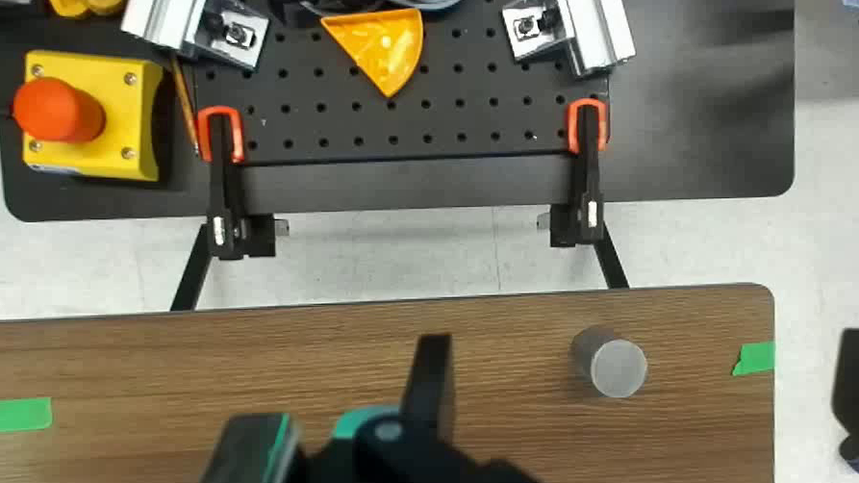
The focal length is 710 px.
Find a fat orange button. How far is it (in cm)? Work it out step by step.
Position in the image: (58, 111)
Opposite edges: (54, 142), (64, 81)
Size in pixels = sqrt((64 - 54)**2 + (142 - 81)**2) = 62 px
Actual size ~ 3.6 cm
Distance from the camera = focal length * actual size / size in pixels = 710 * 3.6 / 62 = 41.2 cm
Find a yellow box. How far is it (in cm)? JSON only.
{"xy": [124, 116], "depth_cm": 46.2}
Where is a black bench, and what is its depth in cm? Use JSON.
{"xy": [704, 129], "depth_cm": 56.6}
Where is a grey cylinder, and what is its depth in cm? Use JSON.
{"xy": [613, 364], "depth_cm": 51.7}
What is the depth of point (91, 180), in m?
0.513
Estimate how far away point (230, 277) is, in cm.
118.5
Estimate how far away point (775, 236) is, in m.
1.303
